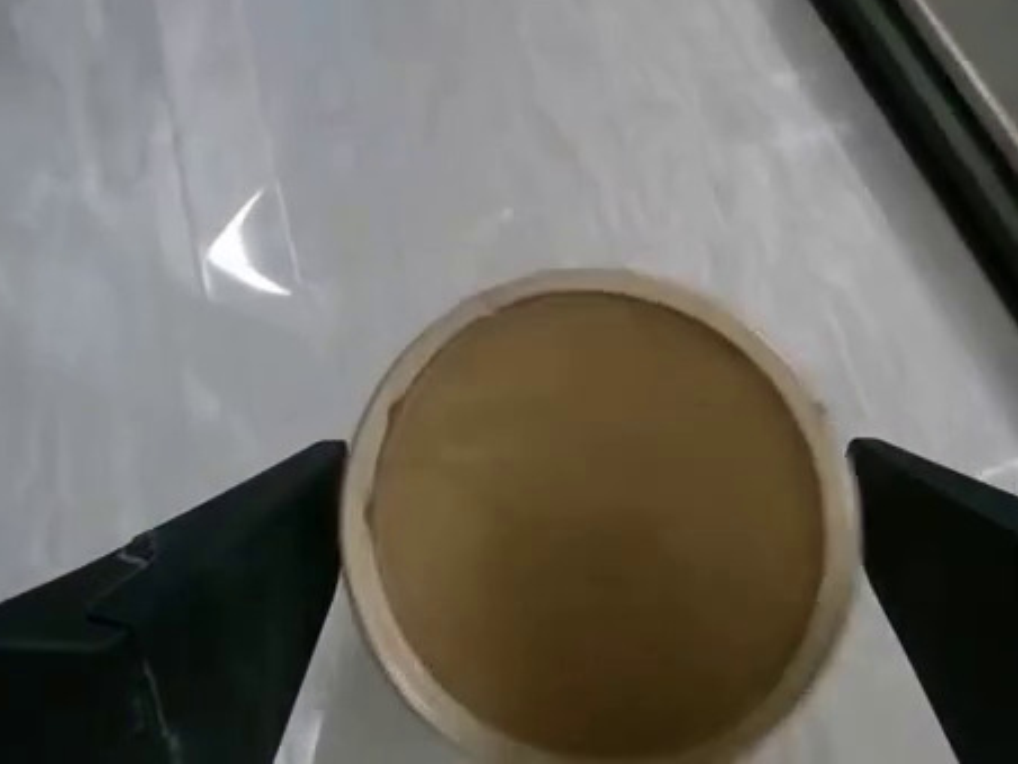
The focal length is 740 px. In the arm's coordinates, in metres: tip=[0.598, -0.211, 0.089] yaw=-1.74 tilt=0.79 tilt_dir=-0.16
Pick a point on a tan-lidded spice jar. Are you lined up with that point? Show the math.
Tan-lidded spice jar: pixel (595, 505)
Going straight down, the gripper lands at: (615, 483)
Error right in the image ~ -0.004 m
Error up in the image ~ -0.007 m
Image right, in the arm's axes = (cos(yaw), sin(yaw)) = (cos(-1.74), sin(-1.74)) = (-0.168, -0.986)
Image up, in the arm's axes = (-sin(yaw), cos(yaw)) = (0.986, -0.168)
Move = error right * image right + error up * image up = -0.004 * (-0.168, -0.986) + (-0.007) * (0.986, -0.168) = (-0.006, 0.005) m
Goal = tip + move = (0.598, -0.211) + (-0.006, 0.005) = (0.592, -0.206) m
Distance to move = sqrt((-0.006)**2 + 0.005**2) = 0.008 m
Lined up (within 0.02 m)? 0.008 < 0.02, so yes
